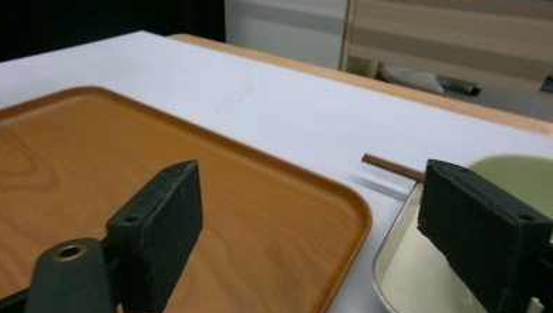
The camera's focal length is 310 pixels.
Of the pair pixel (x=417, y=33) and the tray at (x=90, y=174), the one farther out is pixel (x=417, y=33).
A straight line from the tray at (x=90, y=174) to the small white plate at (x=404, y=288) would be 10 inches long.
The camera is separated from the small white plate at (x=404, y=288) by 7 inches.
The depth of pixel (x=104, y=63) is 19 inches.
Relative to the camera, pixel (x=523, y=90) sits at a depth of 44 inches.
A string stretched from pixel (x=523, y=90) to pixel (x=309, y=13) would measure 37 inches.
The camera depth at pixel (x=457, y=198) is 3 inches.
